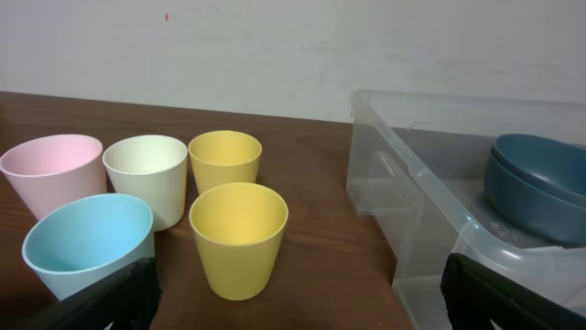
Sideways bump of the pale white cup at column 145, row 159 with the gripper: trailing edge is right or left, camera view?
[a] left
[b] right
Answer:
b
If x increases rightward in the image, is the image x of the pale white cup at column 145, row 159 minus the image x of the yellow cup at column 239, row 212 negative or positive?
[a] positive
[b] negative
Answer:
b
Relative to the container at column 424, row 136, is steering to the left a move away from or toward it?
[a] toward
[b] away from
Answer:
b
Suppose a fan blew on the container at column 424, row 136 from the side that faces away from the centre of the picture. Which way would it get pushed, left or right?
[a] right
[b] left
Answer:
b
